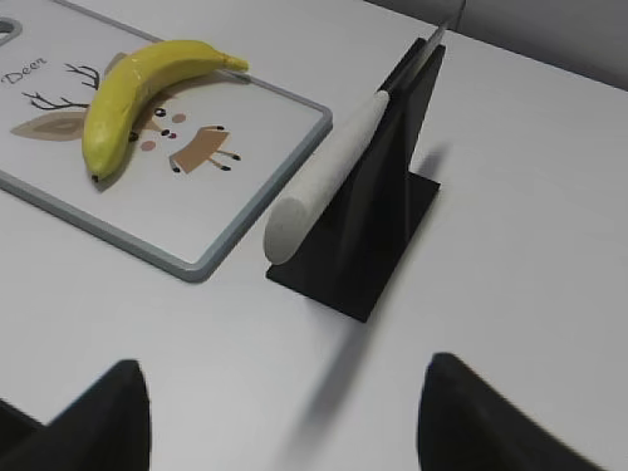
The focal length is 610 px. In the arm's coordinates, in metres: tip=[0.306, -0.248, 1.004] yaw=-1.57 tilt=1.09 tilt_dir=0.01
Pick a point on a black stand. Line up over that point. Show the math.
Black stand: at (344, 264)
Spot straight below the gripper: below the image
Gap right in the image ≈ 0.039 m
Gap up in the image ≈ 0.205 m
Image right, in the arm's axes = (cos(yaw), sin(yaw)) = (cos(-1.57), sin(-1.57)) = (0.001, -1.000)
Image up, in the arm's axes = (-sin(yaw), cos(yaw)) = (1.000, 0.001)
Move = gap right * image right + gap up * image up = 0.039 * (0.001, -1.000) + 0.205 * (1.000, 0.001) = (0.205, -0.039) m
Goal = tip + move = (0.306, -0.248) + (0.205, -0.039) = (0.511, -0.287) m
Distance to move = sqrt(0.205^2 + (-0.039)^2) = 0.209 m
Lined up before the move (within 0.02 m)? 0.209 >= 0.02, so no
